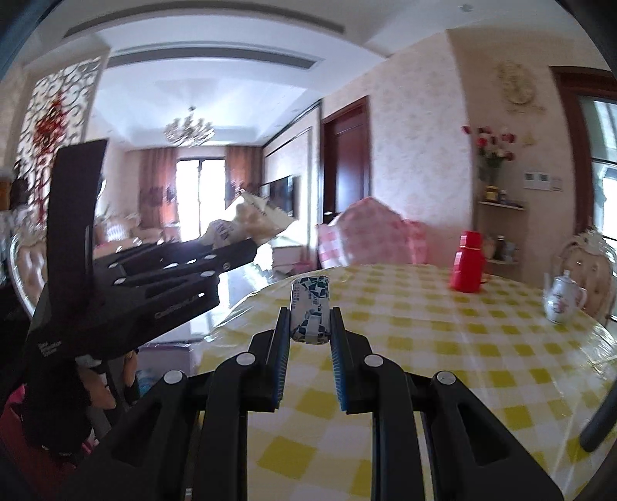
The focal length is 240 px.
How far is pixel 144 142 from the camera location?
12.171ft

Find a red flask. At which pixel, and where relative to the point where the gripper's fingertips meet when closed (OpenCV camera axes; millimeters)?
[469,266], offset (608, 2, 628)

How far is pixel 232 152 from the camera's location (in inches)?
201.17

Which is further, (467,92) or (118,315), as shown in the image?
(467,92)

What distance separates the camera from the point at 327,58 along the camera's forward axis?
167.2cm

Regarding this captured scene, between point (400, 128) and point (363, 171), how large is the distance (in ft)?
2.258

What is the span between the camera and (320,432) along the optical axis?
0.845 feet

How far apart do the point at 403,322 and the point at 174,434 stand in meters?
0.619

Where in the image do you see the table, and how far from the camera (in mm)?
(444, 347), 444 mm

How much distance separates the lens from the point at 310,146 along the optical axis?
3.087m

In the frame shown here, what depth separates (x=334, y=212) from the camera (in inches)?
112.70

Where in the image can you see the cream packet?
[251, 224]

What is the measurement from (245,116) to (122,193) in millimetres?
3191

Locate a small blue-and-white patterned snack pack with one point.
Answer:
(311, 312)

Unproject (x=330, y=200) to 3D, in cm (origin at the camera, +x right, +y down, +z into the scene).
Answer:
(26.6, -68.7, 287.8)

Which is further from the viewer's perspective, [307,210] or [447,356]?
[307,210]

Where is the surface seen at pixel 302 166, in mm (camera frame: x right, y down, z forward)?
(-85, -1333, 3357)

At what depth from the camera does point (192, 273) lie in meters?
0.124

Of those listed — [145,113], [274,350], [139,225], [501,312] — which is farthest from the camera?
[139,225]

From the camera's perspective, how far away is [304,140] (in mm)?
3264

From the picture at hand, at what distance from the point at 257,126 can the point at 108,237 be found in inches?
141.17
